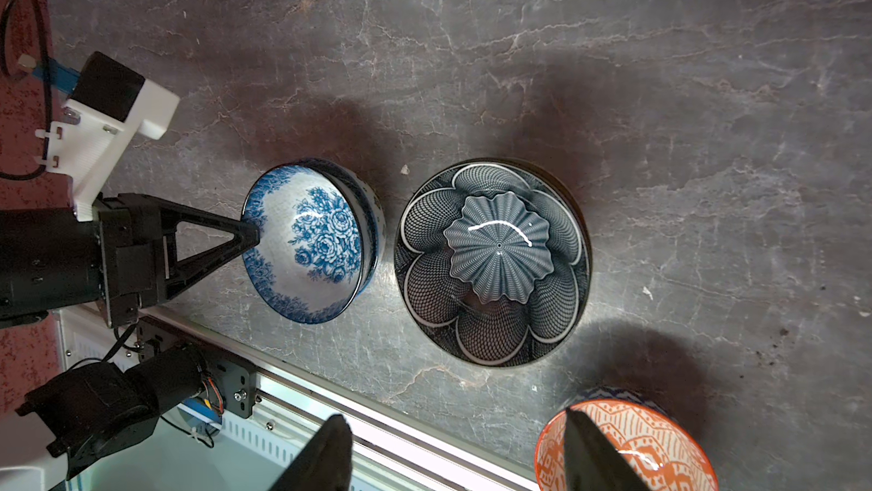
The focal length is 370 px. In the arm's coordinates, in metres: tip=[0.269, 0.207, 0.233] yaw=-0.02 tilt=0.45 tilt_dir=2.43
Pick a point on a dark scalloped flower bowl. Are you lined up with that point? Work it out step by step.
Dark scalloped flower bowl: at (492, 258)
Where the gripper would land: (538, 267)
Offset right in the image ≈ -0.032 m
Offset up in the image ≈ 0.001 m
Image right, in the arm's axes = (cos(yaw), sin(yaw)) = (cos(-0.02), sin(-0.02)) = (1.000, -0.020)
Image up, in the arm's axes = (-sin(yaw), cos(yaw)) = (0.020, 1.000)
Move = offset right × image right + offset up × image up = -0.032 × (1.000, -0.020) + 0.001 × (0.020, 1.000) = (-0.032, 0.002) m
Goal = tip + move = (0.269, 0.207) + (-0.032, 0.002) = (0.237, 0.209) m
Distance to move = √((-0.032)² + 0.002²) = 0.032 m
Lined up (within 0.02 m)? 0.032 ≥ 0.02, so no
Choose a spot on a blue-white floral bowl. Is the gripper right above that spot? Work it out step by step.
Blue-white floral bowl: at (314, 211)
Where the gripper would land: (538, 267)
Offset right in the image ≈ -0.188 m
Offset up in the image ≈ 0.022 m
Image right, in the arm's axes = (cos(yaw), sin(yaw)) = (cos(-0.02), sin(-0.02)) = (1.000, -0.020)
Image up, in the arm's axes = (-sin(yaw), cos(yaw)) = (0.020, 1.000)
Move = offset right × image right + offset up × image up = -0.188 × (1.000, -0.020) + 0.022 × (0.020, 1.000) = (-0.188, 0.026) m
Goal = tip + move = (0.269, 0.207) + (-0.188, 0.026) = (0.081, 0.233) m
Distance to move = √((-0.188)² + 0.026²) = 0.190 m
Lined up (within 0.02 m)? 0.190 ≥ 0.02, so no
